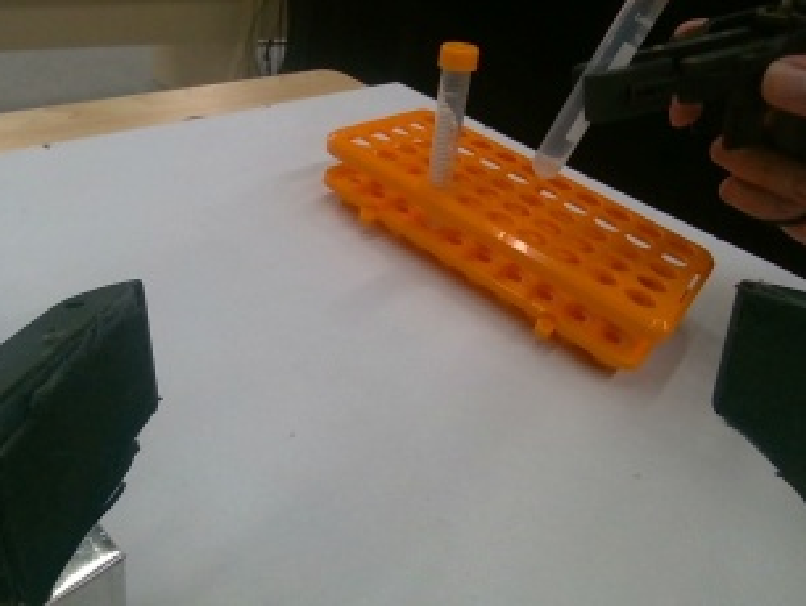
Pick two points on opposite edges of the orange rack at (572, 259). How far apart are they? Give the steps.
True size: about 24.0 cm
Edges: (326, 142), (679, 321)
Size in the image = sqrt((679 - 326)^2 + (321 - 142)^2) = 396 px
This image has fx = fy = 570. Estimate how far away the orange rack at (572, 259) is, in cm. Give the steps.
Depth = focal length * true size / size in the image = 570 * 24.0 / 396 = 34.5 cm
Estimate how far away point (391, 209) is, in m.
0.383
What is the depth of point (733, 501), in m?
0.272
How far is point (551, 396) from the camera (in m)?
0.303
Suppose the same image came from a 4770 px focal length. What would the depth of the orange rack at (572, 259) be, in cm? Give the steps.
Depth = focal length * true size / size in the image = 4770 * 24.0 / 396 = 289.1 cm
